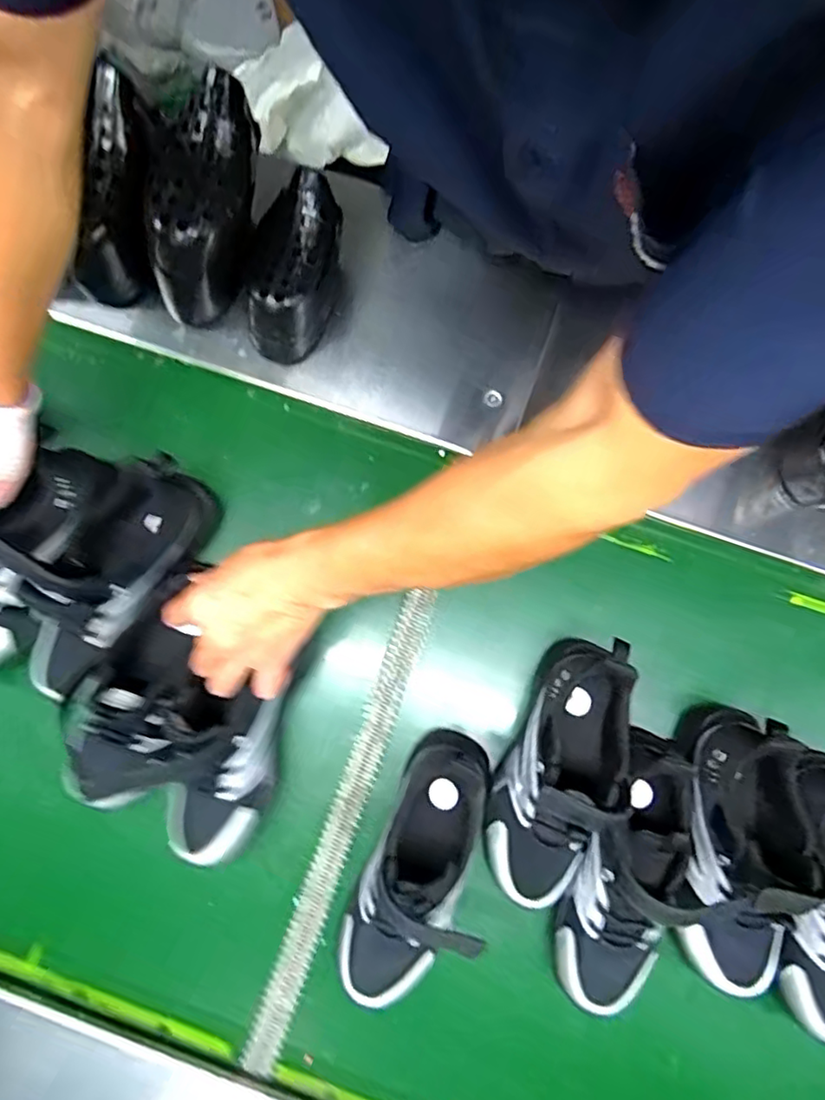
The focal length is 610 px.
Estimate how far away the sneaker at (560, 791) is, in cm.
49.3
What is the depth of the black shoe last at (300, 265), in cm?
54.7
